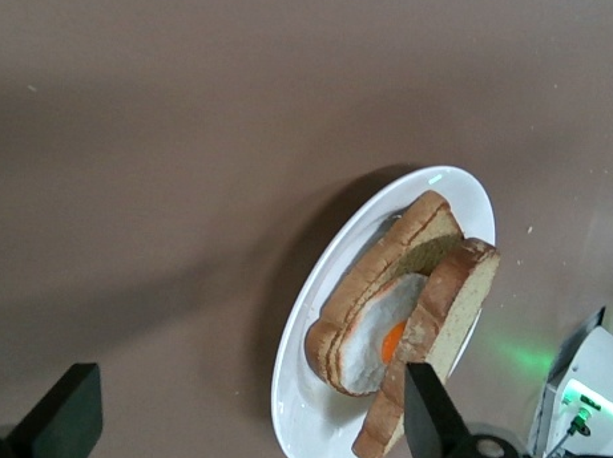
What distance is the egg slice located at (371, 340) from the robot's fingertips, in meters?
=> Looks like 0.181 m.
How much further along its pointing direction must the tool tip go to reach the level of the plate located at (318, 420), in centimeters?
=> Approximately 16.9 cm.
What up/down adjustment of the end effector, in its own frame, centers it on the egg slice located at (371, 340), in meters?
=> Shift 0.055 m down.
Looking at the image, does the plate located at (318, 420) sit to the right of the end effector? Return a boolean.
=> True
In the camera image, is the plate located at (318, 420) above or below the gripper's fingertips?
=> The plate located at (318, 420) appears below the gripper's fingertips in the camera image.
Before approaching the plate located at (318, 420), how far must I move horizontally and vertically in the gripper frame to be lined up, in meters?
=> Move 0.032 m right and 0.114 m down.
